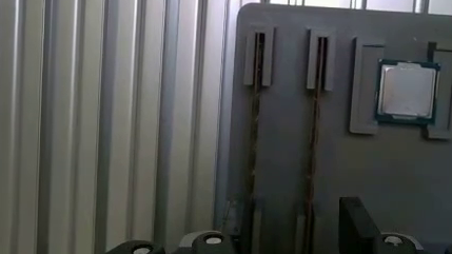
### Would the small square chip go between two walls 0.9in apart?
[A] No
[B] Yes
[A] No

